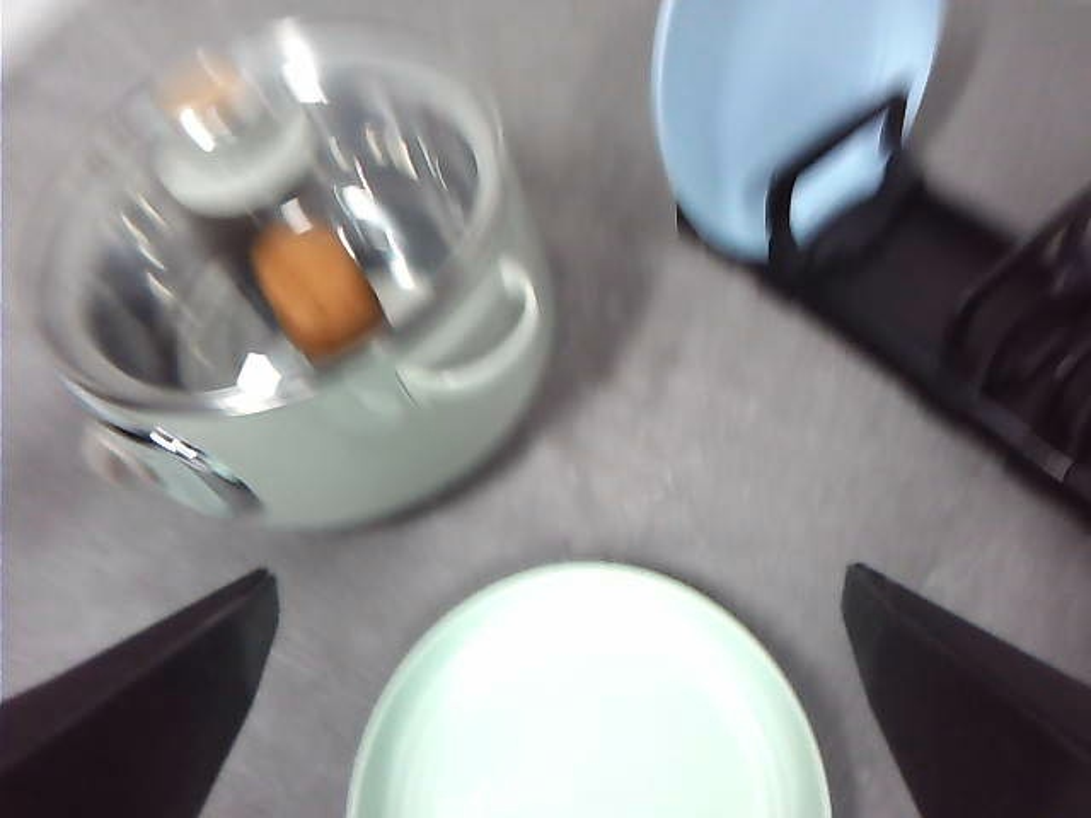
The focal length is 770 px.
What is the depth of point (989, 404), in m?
0.386
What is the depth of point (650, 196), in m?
0.533
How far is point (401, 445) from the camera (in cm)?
35.9
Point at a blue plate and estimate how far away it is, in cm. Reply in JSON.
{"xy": [756, 77], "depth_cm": 42.9}
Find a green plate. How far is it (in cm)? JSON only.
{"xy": [585, 689], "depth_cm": 35.9}
